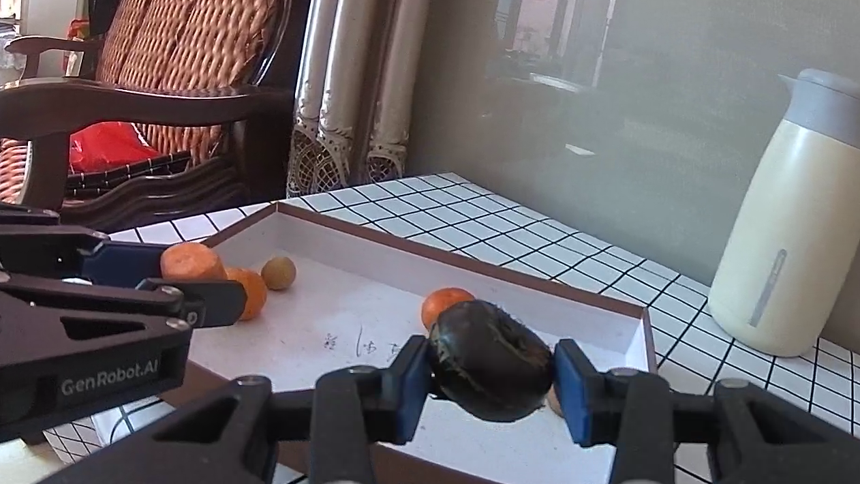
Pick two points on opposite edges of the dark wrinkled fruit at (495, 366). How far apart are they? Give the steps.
Real size ~ 3.6 cm
Endpoints: (428, 330), (546, 393)
Apparent size = sqrt((546 - 428)**2 + (393 - 330)**2) = 134 px
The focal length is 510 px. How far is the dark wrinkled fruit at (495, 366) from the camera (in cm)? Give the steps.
Distance from the camera = focal length * real size / apparent size = 510 * 3.6 / 134 = 13.7 cm
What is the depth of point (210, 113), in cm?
71.1
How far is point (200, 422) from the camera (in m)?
0.072
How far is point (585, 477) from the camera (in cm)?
27.2
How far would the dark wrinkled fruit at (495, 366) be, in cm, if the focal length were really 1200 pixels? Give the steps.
Distance from the camera = focal length * real size / apparent size = 1200 * 3.6 / 134 = 32.2 cm
